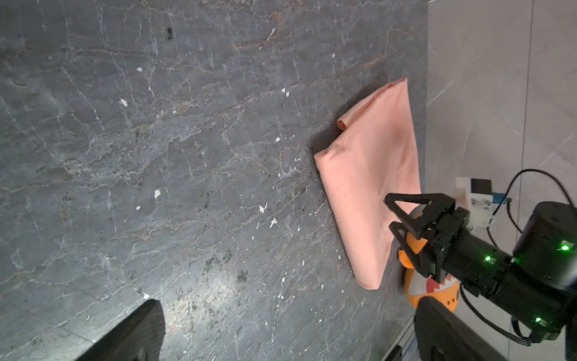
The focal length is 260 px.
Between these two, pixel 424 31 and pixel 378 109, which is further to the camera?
pixel 424 31

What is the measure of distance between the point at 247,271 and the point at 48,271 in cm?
16.1

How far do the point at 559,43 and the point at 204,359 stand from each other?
2.483ft

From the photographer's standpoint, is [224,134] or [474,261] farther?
[474,261]

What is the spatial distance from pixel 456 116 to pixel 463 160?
10.3 centimetres

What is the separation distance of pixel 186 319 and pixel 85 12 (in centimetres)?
23.7

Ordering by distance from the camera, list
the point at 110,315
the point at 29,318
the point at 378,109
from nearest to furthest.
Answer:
the point at 29,318 → the point at 110,315 → the point at 378,109

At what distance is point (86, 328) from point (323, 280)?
10.75 inches

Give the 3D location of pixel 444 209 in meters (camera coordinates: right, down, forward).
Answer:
(0.199, 0.034, 0.331)

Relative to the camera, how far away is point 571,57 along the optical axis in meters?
0.474

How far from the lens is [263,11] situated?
0.883 feet

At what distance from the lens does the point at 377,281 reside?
44.2cm

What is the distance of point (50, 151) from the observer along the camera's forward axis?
0.548ft

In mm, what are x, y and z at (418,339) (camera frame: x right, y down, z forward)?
(47, 54, 96)

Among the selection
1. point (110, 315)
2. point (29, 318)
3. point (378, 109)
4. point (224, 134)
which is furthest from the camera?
point (378, 109)

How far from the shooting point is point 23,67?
0.508ft

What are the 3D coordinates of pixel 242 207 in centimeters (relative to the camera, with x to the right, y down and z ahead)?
(-4.7, 2.5, 27.2)

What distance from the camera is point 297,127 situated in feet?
1.040

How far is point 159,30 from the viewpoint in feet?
0.667

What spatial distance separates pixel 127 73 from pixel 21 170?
8.7 centimetres

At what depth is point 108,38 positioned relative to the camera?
0.596 feet

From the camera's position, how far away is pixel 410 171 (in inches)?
19.83

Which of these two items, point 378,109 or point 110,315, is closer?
point 110,315
